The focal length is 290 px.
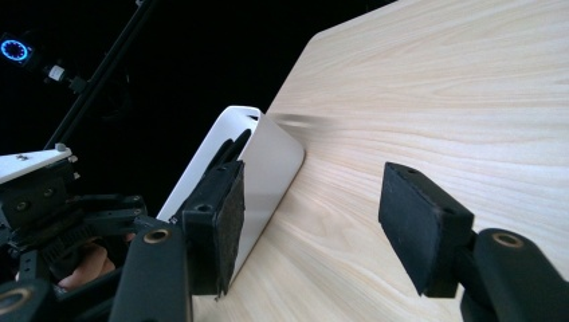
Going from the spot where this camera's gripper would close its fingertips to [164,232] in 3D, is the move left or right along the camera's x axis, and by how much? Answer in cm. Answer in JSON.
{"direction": "left", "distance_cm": 3.7}

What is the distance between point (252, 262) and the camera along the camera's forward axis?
0.402 metres

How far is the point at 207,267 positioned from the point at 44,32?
113.6cm

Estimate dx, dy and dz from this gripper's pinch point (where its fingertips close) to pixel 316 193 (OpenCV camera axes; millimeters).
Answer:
(31, 35, 257)

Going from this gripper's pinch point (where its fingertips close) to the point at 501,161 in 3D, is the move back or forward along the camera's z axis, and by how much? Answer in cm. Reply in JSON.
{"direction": "forward", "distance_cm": 10.5}

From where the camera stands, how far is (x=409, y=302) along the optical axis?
0.717 feet

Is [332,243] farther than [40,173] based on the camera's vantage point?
Yes

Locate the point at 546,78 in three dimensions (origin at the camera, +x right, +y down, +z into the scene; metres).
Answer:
(0.202, -0.064, 0.223)

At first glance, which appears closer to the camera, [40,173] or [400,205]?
[400,205]

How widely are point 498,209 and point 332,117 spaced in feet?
0.856

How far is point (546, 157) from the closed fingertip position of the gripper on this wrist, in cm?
18.9

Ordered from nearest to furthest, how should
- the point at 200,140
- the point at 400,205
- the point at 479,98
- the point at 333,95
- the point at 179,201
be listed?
the point at 400,205 → the point at 479,98 → the point at 333,95 → the point at 179,201 → the point at 200,140

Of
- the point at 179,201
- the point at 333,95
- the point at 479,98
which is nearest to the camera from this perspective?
the point at 479,98

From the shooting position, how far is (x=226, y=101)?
1.143m

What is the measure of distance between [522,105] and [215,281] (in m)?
0.266

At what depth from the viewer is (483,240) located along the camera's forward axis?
6.5 cm

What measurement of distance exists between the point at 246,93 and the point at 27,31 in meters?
0.687

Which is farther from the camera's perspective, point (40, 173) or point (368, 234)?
point (368, 234)

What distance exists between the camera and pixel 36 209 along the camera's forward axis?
223 millimetres

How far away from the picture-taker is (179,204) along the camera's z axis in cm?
53.1

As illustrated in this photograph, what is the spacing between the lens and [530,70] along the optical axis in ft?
0.772

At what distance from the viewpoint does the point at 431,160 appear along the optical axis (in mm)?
265

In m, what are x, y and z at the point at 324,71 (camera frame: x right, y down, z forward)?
(0.072, -0.161, 0.527)

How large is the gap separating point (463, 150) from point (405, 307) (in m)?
0.136

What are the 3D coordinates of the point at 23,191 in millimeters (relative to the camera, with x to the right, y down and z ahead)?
(-191, 22, 213)

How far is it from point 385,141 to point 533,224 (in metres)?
0.158

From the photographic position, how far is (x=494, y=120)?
0.781ft
